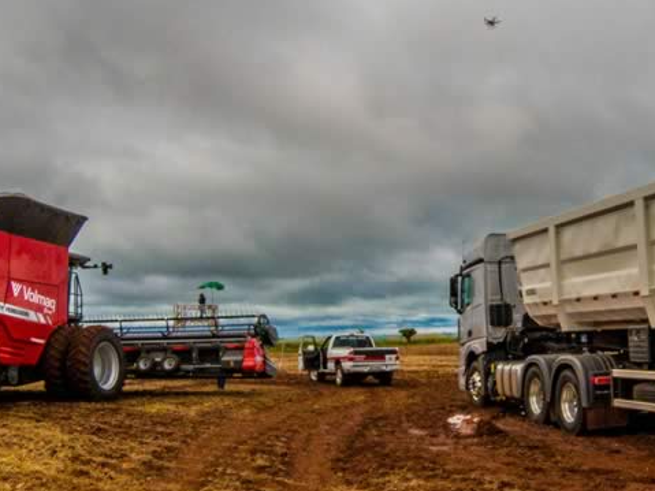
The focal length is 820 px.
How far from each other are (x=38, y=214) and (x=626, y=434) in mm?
11180

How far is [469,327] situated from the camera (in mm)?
16778

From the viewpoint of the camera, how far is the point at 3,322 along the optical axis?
14.9 m

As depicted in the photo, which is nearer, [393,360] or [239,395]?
[239,395]

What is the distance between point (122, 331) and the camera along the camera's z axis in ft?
82.4

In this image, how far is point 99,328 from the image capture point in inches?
655

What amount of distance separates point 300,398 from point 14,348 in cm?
613

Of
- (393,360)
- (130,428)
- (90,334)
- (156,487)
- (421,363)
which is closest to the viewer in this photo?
(156,487)

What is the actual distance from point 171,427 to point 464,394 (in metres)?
8.44

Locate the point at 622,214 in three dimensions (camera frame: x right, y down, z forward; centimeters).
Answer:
(400, -42, 1075)

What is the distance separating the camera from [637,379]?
34.2ft

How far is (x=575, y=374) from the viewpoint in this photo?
11605 mm

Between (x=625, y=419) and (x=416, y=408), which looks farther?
(x=416, y=408)

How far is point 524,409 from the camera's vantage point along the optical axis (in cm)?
1349

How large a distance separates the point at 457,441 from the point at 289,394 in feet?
29.9

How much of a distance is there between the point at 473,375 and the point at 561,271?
4.29 metres

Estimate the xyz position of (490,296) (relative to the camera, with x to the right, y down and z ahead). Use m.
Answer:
(3.18, 0.99, 15.79)

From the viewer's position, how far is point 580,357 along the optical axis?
11666 millimetres

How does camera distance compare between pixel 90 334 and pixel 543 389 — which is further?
pixel 90 334

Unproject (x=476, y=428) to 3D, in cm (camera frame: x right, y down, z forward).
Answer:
(227, 278, 1237)

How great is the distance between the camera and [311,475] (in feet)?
28.3

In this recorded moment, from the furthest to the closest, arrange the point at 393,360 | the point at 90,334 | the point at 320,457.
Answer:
the point at 393,360, the point at 90,334, the point at 320,457

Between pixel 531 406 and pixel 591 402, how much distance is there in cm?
206
